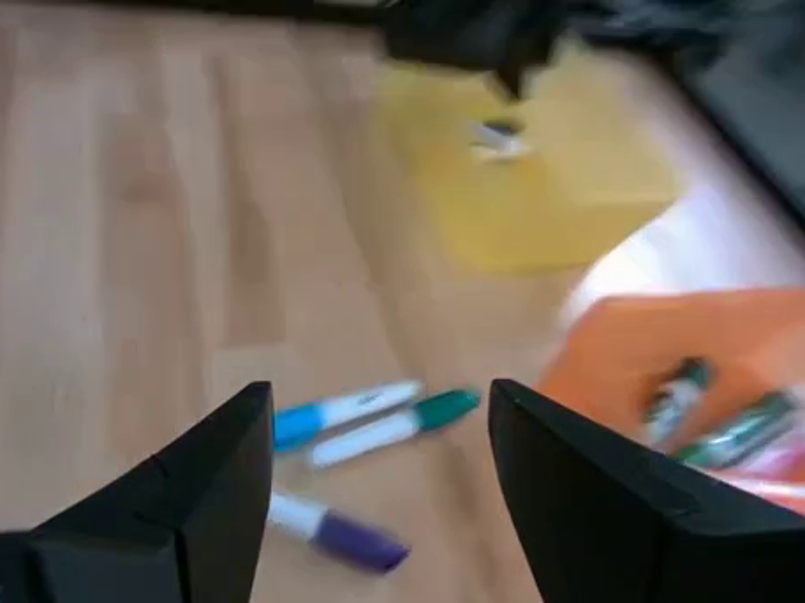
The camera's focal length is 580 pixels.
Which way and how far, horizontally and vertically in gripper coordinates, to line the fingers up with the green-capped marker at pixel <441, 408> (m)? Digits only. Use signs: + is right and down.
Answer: (0.037, 0.077)
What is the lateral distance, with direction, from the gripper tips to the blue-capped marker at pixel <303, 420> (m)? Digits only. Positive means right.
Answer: -0.025
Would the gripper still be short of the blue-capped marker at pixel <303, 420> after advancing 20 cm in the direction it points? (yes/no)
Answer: No
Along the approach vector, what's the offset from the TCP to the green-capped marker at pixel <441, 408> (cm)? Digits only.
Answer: 13.7
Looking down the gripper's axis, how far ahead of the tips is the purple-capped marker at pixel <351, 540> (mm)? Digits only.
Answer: 81
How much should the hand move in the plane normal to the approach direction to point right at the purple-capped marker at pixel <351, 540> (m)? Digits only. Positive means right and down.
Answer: (-0.005, 0.104)
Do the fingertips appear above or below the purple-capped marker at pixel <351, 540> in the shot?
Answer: Above
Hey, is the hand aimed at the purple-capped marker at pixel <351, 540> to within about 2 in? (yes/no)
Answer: No
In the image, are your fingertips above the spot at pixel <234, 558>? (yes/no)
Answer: Yes
